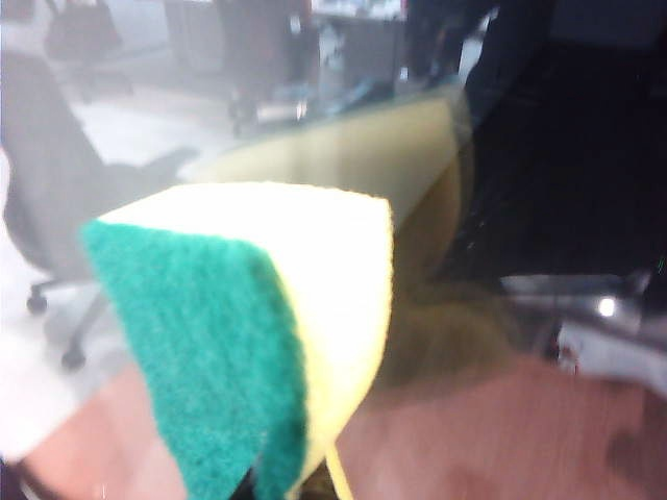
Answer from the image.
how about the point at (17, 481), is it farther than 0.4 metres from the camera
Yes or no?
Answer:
yes
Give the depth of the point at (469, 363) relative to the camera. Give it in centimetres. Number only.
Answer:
70.4
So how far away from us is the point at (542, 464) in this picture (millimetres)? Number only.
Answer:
576
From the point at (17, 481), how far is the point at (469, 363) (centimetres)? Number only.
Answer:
59.1
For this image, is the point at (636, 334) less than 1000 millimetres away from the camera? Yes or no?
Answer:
yes
